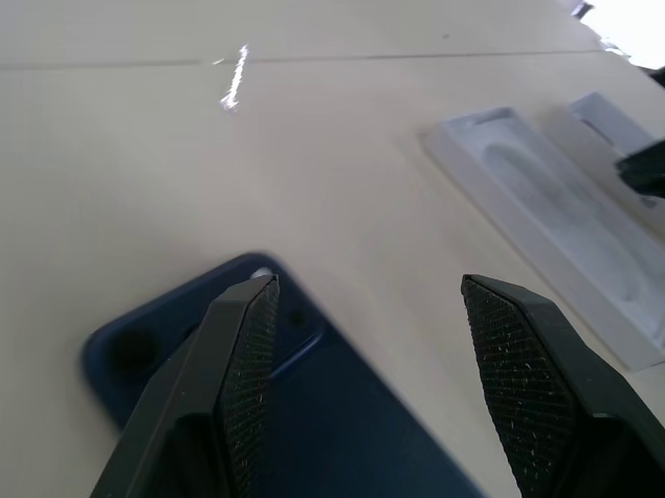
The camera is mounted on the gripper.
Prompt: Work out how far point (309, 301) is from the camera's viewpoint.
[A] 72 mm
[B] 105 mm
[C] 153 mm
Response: [C]

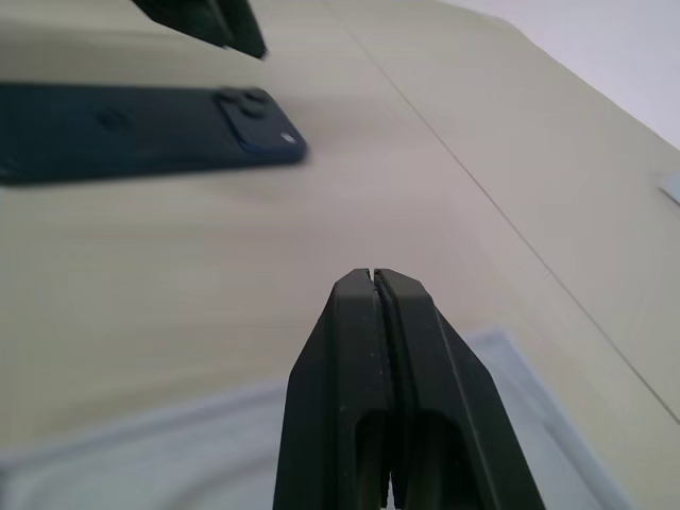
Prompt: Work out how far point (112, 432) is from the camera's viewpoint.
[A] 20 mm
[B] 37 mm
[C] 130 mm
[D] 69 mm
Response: [C]

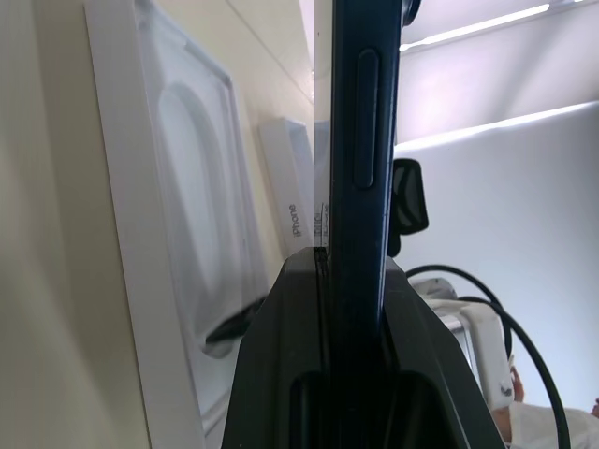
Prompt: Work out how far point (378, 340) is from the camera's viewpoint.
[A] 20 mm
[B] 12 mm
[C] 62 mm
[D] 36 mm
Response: [C]

